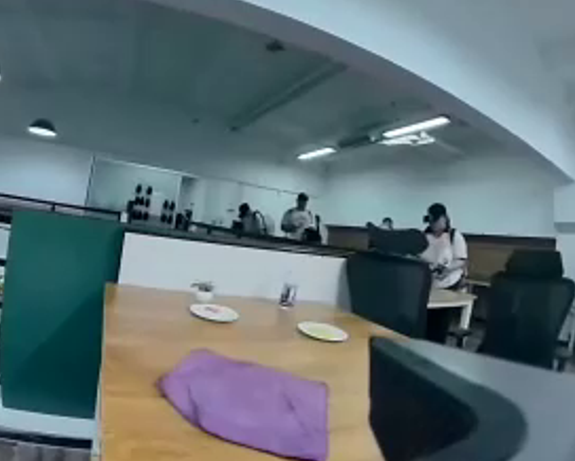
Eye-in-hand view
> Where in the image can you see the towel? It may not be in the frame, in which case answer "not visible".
column 248, row 407
